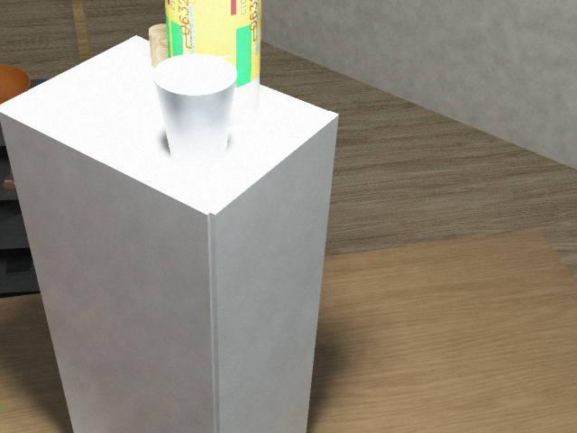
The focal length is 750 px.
Quick one: depth of the cup at (196, 113) (cm)? Number only.
Answer: 62.2
Give me the depth of the spot at (206, 243). (Unit: cm) Number only.
Answer: 64.1
For the spot at (100, 412) and the spot at (410, 428), which is farther from the camera?
Answer: spot at (410, 428)
